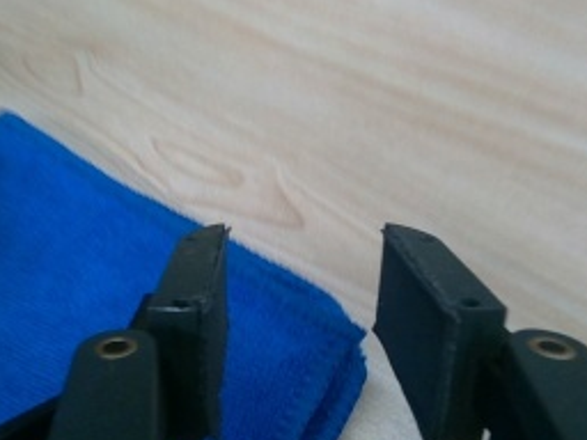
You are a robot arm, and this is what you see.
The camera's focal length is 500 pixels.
As seen in the photo, which lies farther from the camera: the point at <111, 360> or the point at <150, 262>?

the point at <150, 262>

Estimate the camera's range to the towel at pixel <8, 278>. In cm, please.

14.4 cm

Let me know the depth of the point at <134, 184>. In cm, please.

16.5 cm

Find the distance between the point at <221, 69> and the camera. In cm, please.

19.0 cm

i need the depth for the point at <99, 397>
In cm, please.

5.7 cm

Looking at this photo, what's the depth of the point at <287, 310> (cm)?

13.3 cm

